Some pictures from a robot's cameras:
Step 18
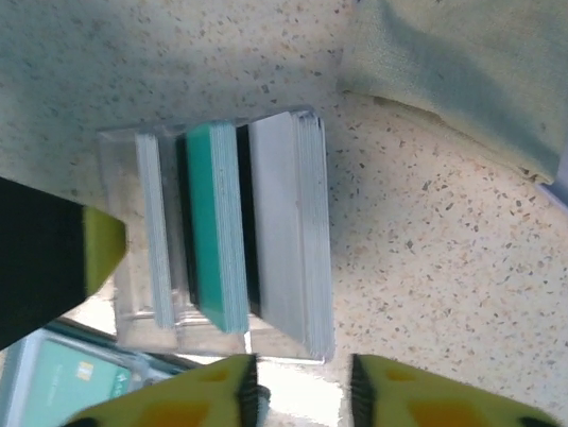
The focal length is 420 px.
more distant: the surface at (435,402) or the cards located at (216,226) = the cards located at (216,226)
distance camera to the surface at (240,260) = 166 mm
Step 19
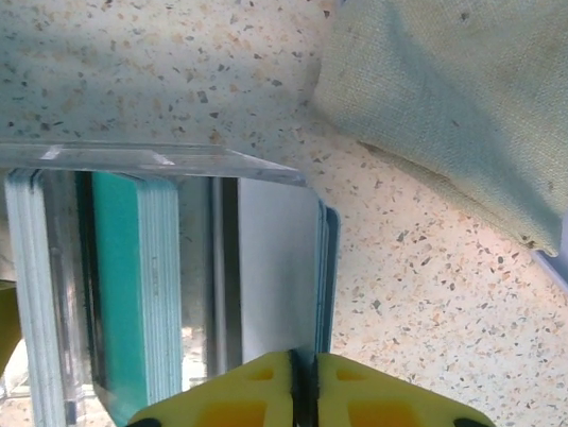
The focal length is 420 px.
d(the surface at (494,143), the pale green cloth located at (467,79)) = 24 mm
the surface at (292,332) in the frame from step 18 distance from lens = 157 mm
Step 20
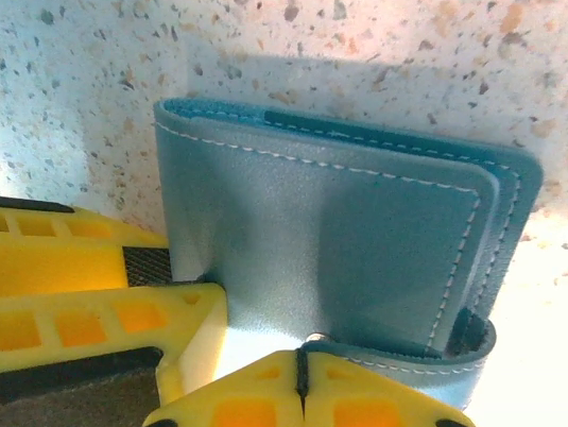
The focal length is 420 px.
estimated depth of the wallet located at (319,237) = 88 mm
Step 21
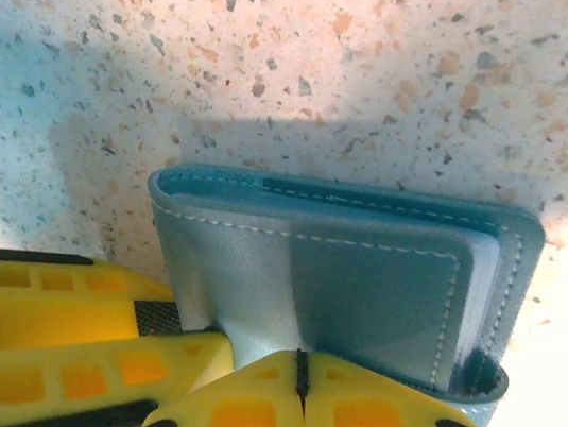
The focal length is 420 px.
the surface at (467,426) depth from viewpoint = 59 mm
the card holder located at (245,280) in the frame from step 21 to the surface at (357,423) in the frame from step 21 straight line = 36 mm
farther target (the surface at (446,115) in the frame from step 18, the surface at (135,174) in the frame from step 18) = the surface at (135,174) in the frame from step 18
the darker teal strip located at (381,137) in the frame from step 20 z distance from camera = 86 mm
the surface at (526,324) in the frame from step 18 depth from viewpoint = 214 mm
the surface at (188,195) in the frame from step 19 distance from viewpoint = 143 mm
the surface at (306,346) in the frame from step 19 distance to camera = 94 mm
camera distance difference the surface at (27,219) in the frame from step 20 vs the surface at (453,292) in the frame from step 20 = 23 mm
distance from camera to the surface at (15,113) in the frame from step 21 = 112 mm
